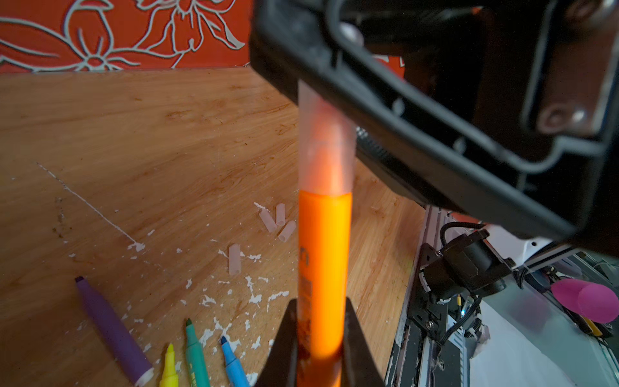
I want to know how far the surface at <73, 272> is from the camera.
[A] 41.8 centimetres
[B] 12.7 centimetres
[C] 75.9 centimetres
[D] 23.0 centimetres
D

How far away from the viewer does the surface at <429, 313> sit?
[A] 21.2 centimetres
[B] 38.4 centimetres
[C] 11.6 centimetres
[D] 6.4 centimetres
B

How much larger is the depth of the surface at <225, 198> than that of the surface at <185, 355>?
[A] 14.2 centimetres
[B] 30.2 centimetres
A

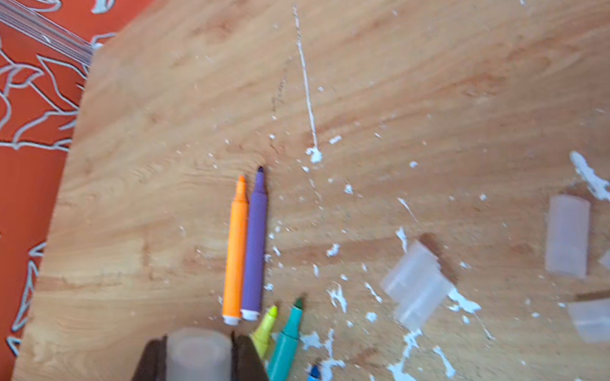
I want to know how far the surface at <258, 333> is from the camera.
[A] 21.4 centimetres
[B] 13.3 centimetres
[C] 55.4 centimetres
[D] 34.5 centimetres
D

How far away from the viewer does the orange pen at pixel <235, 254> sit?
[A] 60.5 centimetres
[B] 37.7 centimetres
B

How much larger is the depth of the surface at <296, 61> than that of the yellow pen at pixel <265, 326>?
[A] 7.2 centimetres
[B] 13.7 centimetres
A

